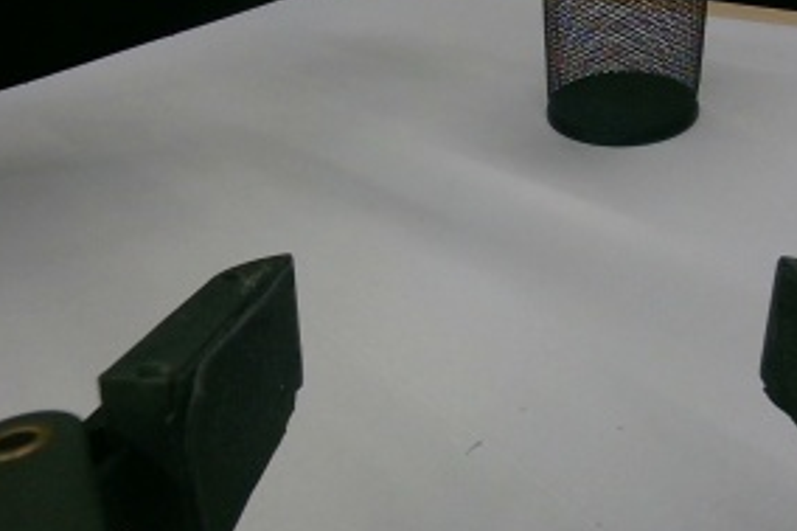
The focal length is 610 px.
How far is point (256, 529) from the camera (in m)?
0.17
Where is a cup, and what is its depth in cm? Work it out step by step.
Pixel: (624, 32)
Edges: (545, 29), (702, 29)
Apparent span = 702 - 545 = 157 px
True span ≈ 7.5 cm
Depth = focal length * true span / apparent span = 610 * 7.5 / 157 = 29.1 cm
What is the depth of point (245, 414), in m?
0.08
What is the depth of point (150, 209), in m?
0.32
